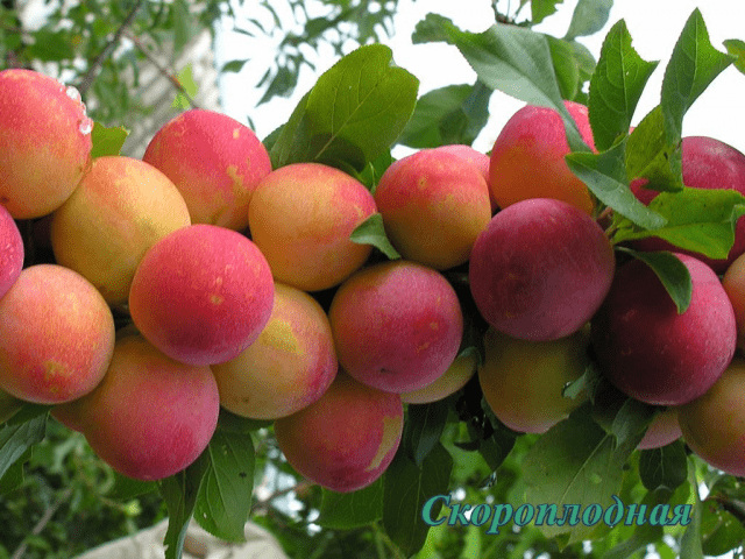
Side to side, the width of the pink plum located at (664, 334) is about 36mm.
